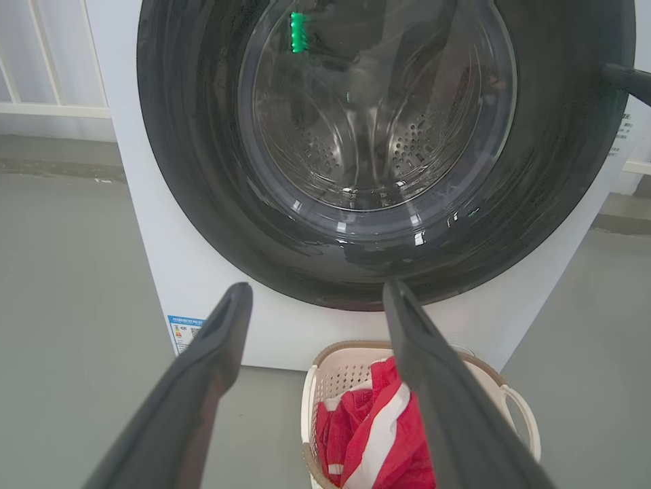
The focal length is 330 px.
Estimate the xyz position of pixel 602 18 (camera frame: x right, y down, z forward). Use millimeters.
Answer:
(243, -199, 284)

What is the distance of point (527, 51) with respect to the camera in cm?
32.2

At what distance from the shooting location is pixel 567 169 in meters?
0.358

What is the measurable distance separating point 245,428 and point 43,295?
523 mm

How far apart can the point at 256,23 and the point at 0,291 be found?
769mm

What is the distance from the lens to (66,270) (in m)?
0.719

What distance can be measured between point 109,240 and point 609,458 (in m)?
1.178

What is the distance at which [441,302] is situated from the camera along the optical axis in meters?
0.481

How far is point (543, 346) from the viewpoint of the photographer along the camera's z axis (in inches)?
30.45

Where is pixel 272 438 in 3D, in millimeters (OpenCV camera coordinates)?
(-84, 311, 508)

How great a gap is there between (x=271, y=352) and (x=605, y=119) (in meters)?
0.562

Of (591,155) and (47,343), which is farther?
(47,343)

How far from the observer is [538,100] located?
1.120 ft

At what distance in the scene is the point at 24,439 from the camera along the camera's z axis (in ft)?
1.445

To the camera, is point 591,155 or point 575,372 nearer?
point 591,155

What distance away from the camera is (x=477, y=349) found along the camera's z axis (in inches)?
20.55

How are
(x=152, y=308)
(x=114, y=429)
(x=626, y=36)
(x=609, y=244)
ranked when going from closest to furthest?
(x=626, y=36) < (x=114, y=429) < (x=152, y=308) < (x=609, y=244)

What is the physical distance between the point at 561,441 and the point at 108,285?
3.172ft

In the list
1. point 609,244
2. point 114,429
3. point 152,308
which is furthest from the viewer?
point 609,244

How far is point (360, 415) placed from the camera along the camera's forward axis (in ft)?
1.604

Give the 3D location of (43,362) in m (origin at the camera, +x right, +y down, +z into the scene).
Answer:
(-0.498, 0.207, 0.540)

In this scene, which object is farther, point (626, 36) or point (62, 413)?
point (62, 413)

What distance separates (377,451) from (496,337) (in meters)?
0.251
